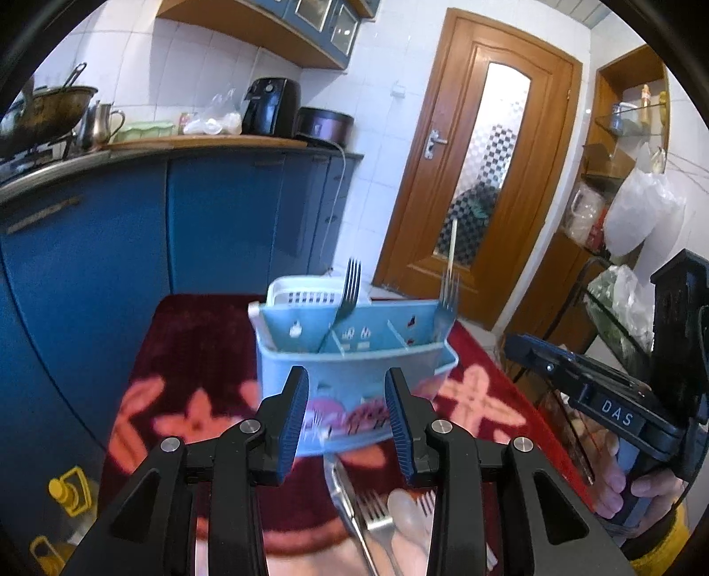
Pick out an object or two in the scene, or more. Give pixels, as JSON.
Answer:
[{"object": "blue caddy", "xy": [355, 350]}]

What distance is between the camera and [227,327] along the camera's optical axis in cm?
37.6

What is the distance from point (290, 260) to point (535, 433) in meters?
1.108

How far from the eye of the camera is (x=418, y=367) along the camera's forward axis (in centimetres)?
21.9

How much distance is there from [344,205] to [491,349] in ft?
4.095

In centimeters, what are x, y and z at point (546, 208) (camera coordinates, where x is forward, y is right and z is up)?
(120.7, 113.7, 54.3)

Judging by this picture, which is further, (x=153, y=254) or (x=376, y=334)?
(x=153, y=254)

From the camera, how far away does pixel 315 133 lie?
1189 mm

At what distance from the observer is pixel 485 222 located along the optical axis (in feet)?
4.607

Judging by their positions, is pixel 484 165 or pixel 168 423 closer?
pixel 168 423

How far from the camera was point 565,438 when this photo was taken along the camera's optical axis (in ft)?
1.152

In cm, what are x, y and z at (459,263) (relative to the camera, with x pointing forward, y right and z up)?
(157.4, 67.5, 24.4)

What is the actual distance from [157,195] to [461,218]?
4.860 ft

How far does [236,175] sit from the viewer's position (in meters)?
0.632

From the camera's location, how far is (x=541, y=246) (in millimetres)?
1286

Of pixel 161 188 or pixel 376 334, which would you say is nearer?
pixel 376 334

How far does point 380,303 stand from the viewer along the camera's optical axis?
253mm

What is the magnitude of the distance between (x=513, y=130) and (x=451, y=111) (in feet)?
1.213
